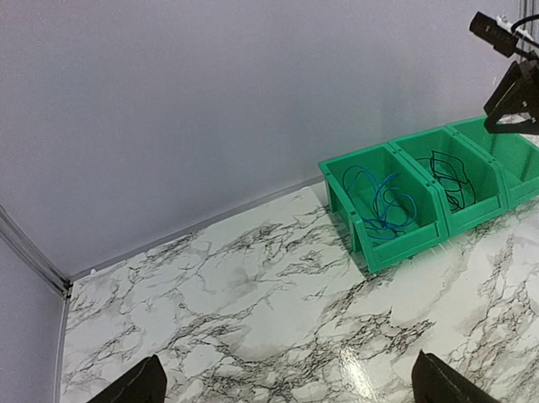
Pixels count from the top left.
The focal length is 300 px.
What lateral correction lines the TCP up with the green three-compartment bin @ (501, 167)? Answer in inches. Positive means right. 12.4
In the wrist-mounted camera's picture, how far above or below the tool's aim does the green three-compartment bin appear? Answer in inches. Use signs: + is up. 0.3
Along the direction of approach, how far does the green three-compartment bin lie ahead of the tips? Answer in inches. 11.8
